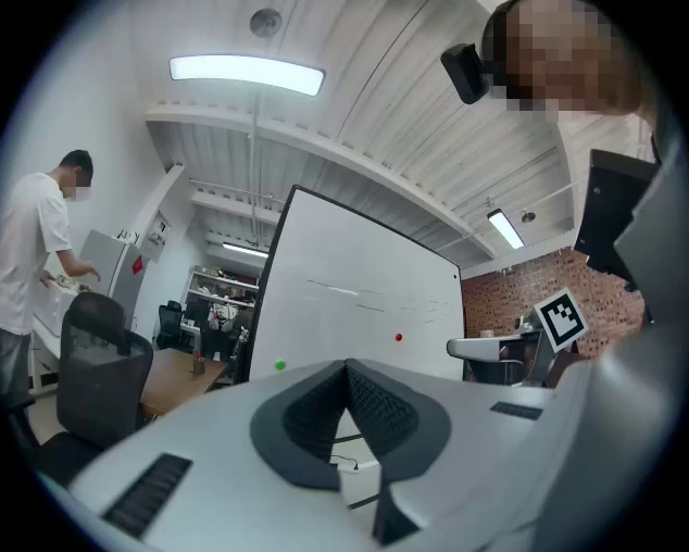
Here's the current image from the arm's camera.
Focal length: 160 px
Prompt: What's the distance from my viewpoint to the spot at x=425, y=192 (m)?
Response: About 2.313 m

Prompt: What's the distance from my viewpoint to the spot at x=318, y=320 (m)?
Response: About 0.627 m

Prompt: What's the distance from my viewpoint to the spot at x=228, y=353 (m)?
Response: About 2.166 m

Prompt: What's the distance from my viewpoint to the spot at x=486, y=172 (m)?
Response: About 1.708 m

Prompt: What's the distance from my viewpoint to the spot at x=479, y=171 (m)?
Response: About 1.730 m

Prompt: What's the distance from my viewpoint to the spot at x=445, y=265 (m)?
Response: About 1.216 m

